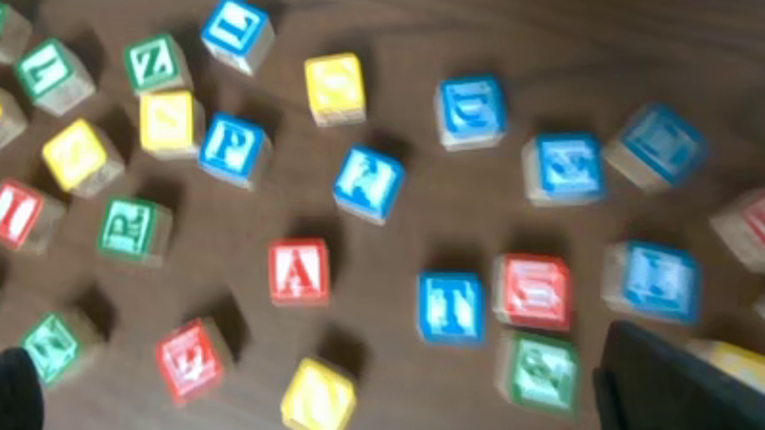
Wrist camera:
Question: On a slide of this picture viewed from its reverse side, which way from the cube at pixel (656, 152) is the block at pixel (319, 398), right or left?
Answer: right

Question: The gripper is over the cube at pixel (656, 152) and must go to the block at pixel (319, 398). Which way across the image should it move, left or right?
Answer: left

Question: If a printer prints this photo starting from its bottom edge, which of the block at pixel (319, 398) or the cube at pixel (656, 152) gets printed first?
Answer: the block

